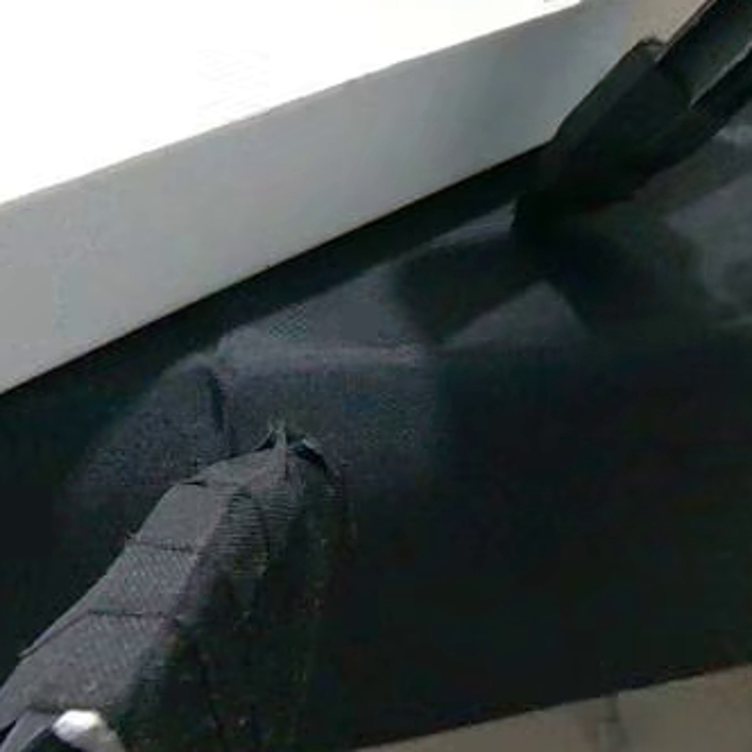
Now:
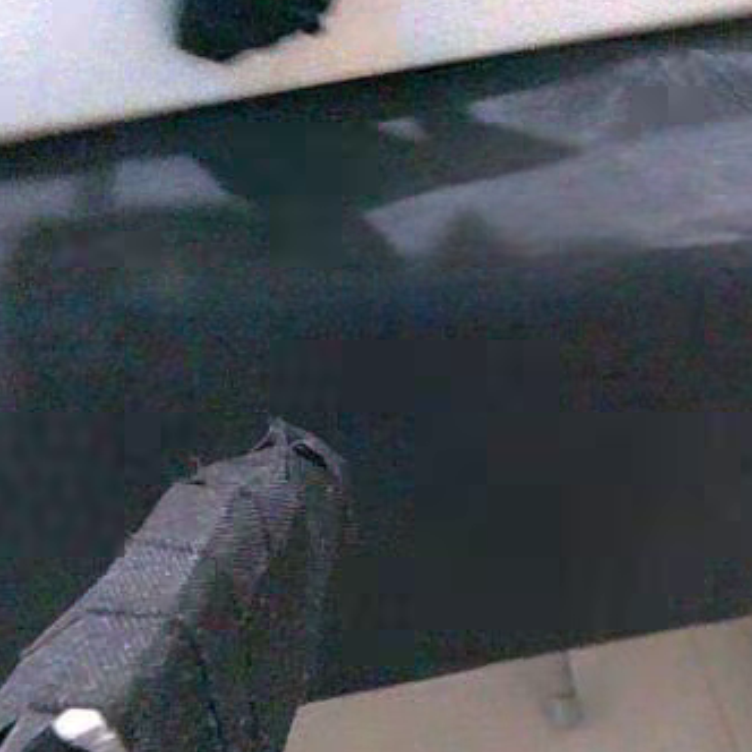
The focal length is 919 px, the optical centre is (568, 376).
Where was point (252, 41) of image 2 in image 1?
moved
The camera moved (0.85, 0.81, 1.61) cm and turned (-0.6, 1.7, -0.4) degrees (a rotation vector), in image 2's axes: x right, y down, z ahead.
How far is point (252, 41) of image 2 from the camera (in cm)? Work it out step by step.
In image 1: it moved, so can't triangulate
Depth by eye ≈ 17.7 cm
